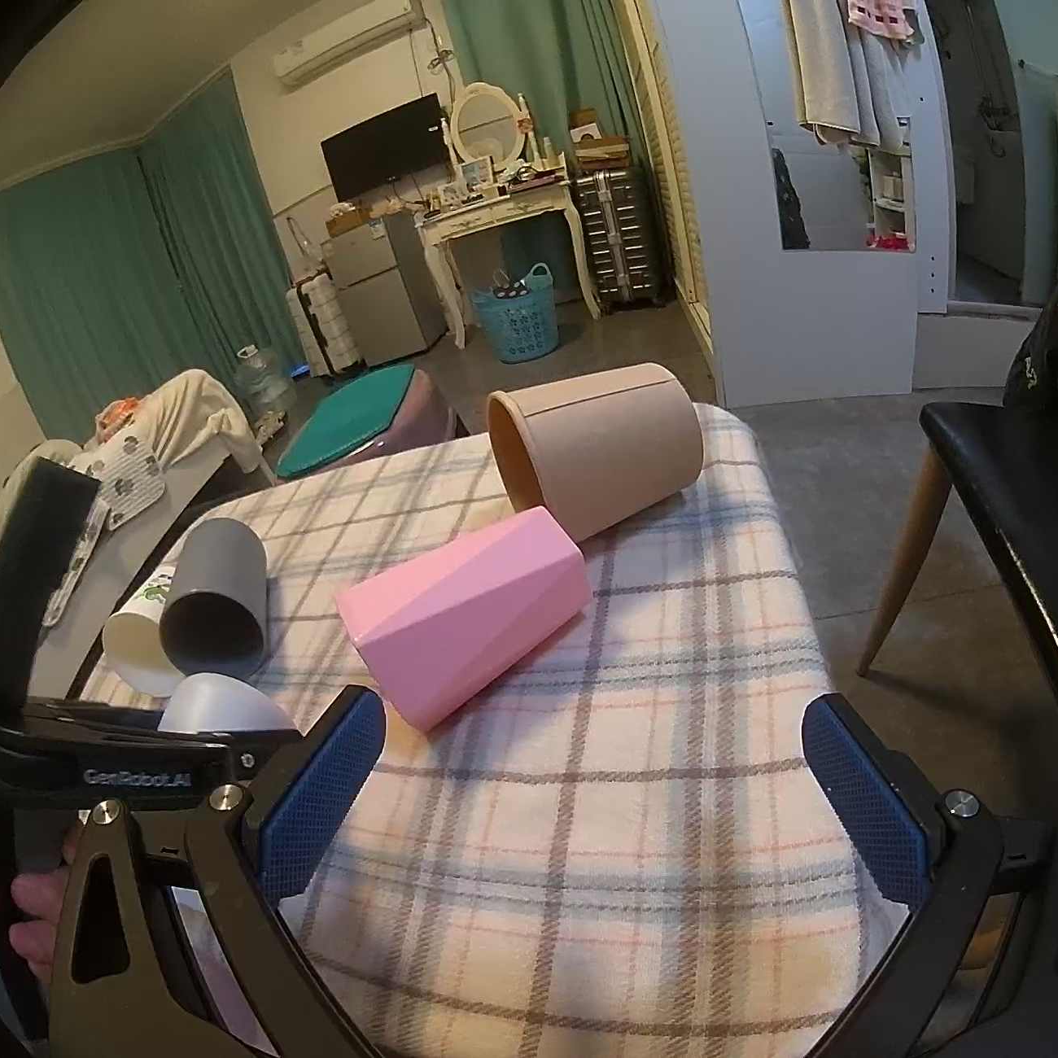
> Suppose a toss meant for the grey plastic cylindrical cup at (214,618) hit the tan cup at (594,449) instead. Did it go wide to the right or left of the target, as seen by the camera?
(A) left
(B) right
B
> Putting the tan cup at (594,449) into the spot the grey plastic cylindrical cup at (214,618) currently occupies means moving it which way in the image, left or right?
(A) left
(B) right
A
> Suppose the gripper picks items starting from the bottom of the frame and working up. Which of the grey plastic cylindrical cup at (214,618) or the tan cup at (594,449) does it pick first?
(A) the tan cup
(B) the grey plastic cylindrical cup
B
